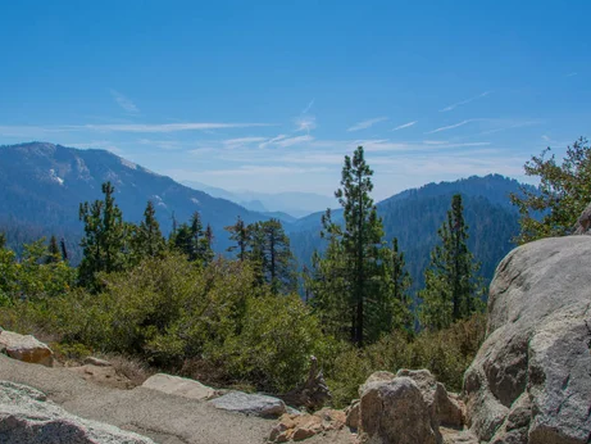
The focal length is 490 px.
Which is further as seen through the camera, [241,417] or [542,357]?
[241,417]

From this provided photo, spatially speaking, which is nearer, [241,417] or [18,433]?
[18,433]

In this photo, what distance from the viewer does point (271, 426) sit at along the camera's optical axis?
21.7ft

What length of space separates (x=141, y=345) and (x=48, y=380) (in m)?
3.50

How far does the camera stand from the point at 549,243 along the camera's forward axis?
5.85 m

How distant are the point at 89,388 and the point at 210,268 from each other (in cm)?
671

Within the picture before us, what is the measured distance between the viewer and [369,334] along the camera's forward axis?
30.9 meters

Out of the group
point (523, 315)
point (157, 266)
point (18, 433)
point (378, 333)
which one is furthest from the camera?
point (378, 333)

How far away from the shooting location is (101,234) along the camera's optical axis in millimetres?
33225

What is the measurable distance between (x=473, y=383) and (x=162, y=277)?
8.70 m

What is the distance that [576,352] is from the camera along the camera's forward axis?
366 centimetres

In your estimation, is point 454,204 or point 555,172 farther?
point 454,204

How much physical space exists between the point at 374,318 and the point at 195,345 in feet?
69.3

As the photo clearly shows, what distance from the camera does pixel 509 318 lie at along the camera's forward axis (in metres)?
5.11

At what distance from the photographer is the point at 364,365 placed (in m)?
10.0

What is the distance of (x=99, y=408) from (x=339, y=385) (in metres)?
4.63

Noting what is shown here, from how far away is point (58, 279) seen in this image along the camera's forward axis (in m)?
18.8

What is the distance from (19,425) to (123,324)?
26.7ft

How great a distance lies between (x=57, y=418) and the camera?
300 centimetres

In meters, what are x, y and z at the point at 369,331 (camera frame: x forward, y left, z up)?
(30.91, -4.63, -6.88)

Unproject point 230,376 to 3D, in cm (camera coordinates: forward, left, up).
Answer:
(1013, 137, -322)

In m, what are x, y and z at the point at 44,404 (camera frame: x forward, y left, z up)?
(3.63, 1.92, -1.39)

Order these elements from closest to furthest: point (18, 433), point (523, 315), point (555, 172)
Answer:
point (18, 433), point (523, 315), point (555, 172)
